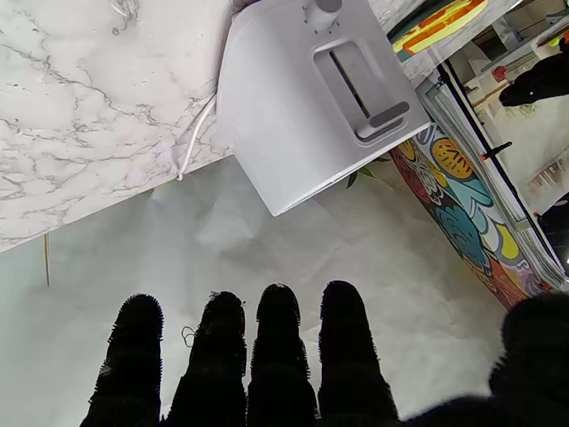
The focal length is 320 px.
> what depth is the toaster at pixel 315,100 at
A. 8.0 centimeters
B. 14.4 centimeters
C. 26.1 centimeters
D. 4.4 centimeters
C
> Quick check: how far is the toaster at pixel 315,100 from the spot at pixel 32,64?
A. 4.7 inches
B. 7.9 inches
B
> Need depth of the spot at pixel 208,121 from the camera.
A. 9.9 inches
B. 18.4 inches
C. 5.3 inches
B
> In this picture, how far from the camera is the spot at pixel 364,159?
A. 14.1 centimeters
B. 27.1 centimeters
B
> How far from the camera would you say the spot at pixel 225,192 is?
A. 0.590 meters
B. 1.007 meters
B
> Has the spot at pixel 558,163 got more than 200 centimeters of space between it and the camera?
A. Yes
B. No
A
